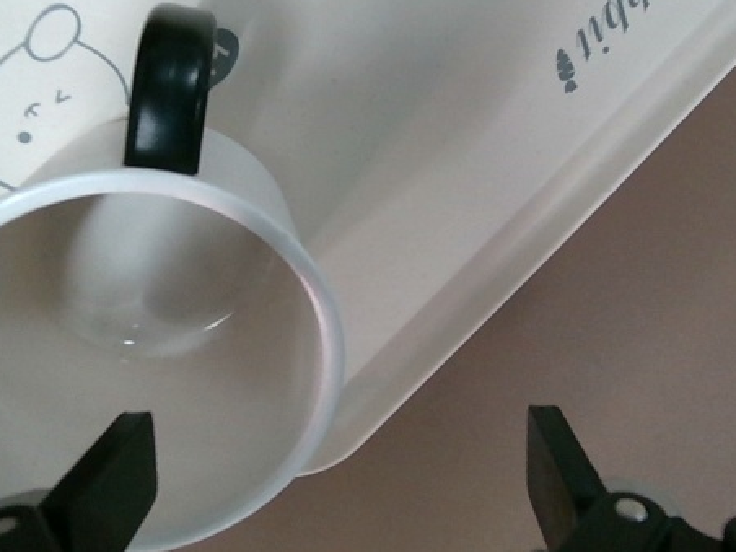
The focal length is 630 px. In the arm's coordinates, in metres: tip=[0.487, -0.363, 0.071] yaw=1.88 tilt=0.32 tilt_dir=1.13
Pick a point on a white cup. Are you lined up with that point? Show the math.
White cup: pixel (103, 357)
Where the gripper would land: (307, 290)
Offset right in the picture ~ -0.071 m
Offset up in the picture ~ -0.008 m
Picture right, in the arm's axes = (cos(yaw), sin(yaw)) = (cos(1.88), sin(1.88)) = (-0.304, 0.953)
Picture up, in the arm's axes = (-sin(yaw), cos(yaw)) = (-0.953, -0.304)
Move = offset right * picture right + offset up * picture up = -0.071 * (-0.304, 0.953) + (-0.008) * (-0.953, -0.304) = (0.029, -0.065) m
New position = tip + move = (0.487, -0.363) + (0.029, -0.065) = (0.516, -0.428) m
Length of the move = sqrt(0.029**2 + (-0.065)**2) = 0.071 m
Lined up (within 0.02 m)? 0.071 >= 0.02, so no
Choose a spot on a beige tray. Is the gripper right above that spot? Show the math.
Beige tray: pixel (479, 33)
Where the gripper would land: (307, 290)
Offset right in the picture ~ 0.068 m
Offset up in the picture ~ 0.092 m
Picture right, in the arm's axes = (cos(yaw), sin(yaw)) = (cos(1.88), sin(1.88)) = (-0.304, 0.953)
Picture up, in the arm's axes = (-sin(yaw), cos(yaw)) = (-0.953, -0.304)
Move = offset right * picture right + offset up * picture up = 0.068 * (-0.304, 0.953) + 0.092 * (-0.953, -0.304) = (-0.108, 0.037) m
New position = tip + move = (0.487, -0.363) + (-0.108, 0.037) = (0.379, -0.326) m
Length of the move = sqrt((-0.108)**2 + 0.037**2) = 0.114 m
Lined up (within 0.02 m)? 0.114 >= 0.02, so no
